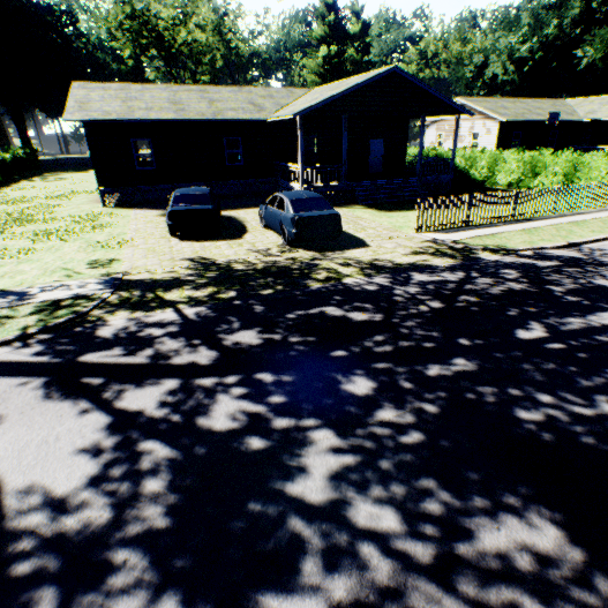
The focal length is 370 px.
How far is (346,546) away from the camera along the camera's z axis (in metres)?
3.53

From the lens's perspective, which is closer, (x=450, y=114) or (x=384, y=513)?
(x=384, y=513)

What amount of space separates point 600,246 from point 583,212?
18.3 feet

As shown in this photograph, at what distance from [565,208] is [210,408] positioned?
59.7ft

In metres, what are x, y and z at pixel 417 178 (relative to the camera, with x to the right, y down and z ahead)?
(6.81, -7.56, 21.64)

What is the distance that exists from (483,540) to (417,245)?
10031 mm

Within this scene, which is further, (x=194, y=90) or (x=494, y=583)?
(x=194, y=90)

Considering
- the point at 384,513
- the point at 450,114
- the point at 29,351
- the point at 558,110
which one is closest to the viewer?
the point at 384,513

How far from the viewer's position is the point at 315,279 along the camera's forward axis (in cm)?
970

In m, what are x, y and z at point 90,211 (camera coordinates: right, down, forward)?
(-11.41, -4.99, 20.10)

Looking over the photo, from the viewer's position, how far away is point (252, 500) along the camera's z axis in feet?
13.2

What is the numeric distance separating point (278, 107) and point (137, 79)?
233 feet

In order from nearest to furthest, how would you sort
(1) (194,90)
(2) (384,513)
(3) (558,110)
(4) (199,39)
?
(2) (384,513), (1) (194,90), (3) (558,110), (4) (199,39)

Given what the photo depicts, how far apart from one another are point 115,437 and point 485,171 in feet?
90.2

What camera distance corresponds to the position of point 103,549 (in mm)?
3625

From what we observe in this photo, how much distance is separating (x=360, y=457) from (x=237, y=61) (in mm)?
85540

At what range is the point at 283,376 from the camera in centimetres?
596

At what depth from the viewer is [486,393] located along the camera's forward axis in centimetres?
539

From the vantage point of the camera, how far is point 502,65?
48.6m

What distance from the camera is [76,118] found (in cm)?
1804

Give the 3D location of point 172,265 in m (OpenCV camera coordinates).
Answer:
(-3.95, -1.17, 11.29)

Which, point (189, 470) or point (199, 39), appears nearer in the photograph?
point (189, 470)

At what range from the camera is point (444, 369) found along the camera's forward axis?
5.97 meters
